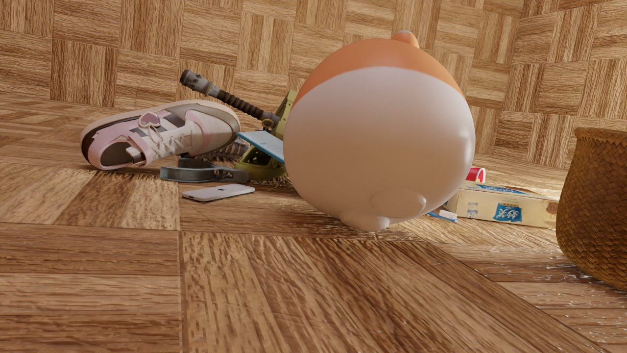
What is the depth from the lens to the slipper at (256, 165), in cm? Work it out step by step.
Opposite edges: (248, 148), (283, 175)
True size across the line of sight: about 9.4 cm
Size in pixels = sqrt((283 - 248)^2 + (175 - 148)^2) = 44 px
Focal length: about 450 px
Depth = focal length * true size / size in pixels = 450 * 9.4 / 44 = 96.1 cm
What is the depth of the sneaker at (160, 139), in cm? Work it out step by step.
Opposite edges: (81, 149), (238, 118)
True size across the line of sight: about 29.3 cm
Size in pixels = sqrt((238 - 81)^2 + (149 - 118)^2) = 160 px
Depth = focal length * true size / size in pixels = 450 * 29.3 / 160 = 82.4 cm
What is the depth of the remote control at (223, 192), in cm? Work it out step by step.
Opposite edges: (186, 198), (252, 187)
True size across the line of sight: about 11.0 cm
Size in pixels = sqrt((252 - 186)^2 + (198 - 187)^2) = 67 px
Depth = focal length * true size / size in pixels = 450 * 11.0 / 67 = 73.9 cm
